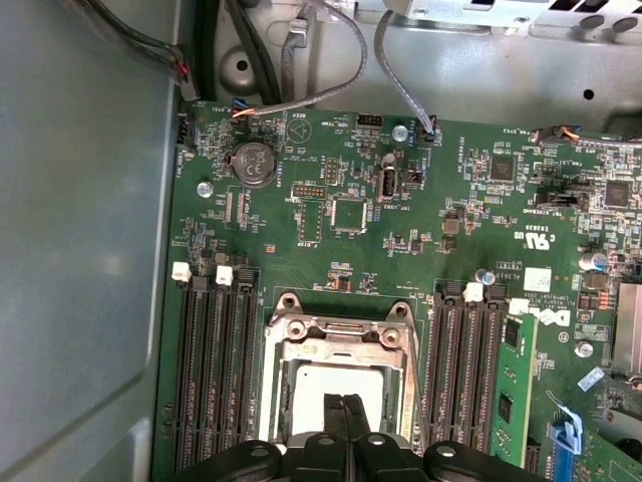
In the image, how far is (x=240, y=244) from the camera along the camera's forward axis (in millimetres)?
199

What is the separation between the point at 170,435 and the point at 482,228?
7.42 inches

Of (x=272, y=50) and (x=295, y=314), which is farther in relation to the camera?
(x=272, y=50)

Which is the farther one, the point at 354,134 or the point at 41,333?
the point at 354,134

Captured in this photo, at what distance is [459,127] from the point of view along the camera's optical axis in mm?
197

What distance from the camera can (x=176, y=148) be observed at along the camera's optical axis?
19.9 cm

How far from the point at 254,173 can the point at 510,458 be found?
0.175m

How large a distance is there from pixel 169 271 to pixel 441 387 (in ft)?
0.485

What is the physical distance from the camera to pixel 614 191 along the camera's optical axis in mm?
195

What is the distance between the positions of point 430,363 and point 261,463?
0.401 feet

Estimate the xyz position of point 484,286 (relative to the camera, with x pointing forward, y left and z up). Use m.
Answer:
(0.185, -0.076, -0.019)

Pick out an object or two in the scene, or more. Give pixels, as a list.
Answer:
- cpu [336, 394]

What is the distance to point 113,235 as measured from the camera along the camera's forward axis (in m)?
0.153

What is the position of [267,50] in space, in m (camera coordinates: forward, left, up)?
(0.215, 0.029, 0.106)

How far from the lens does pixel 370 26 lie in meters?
0.211

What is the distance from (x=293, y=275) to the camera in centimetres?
19.8

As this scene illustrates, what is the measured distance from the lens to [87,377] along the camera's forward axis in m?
0.142

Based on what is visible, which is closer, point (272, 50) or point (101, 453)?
point (101, 453)
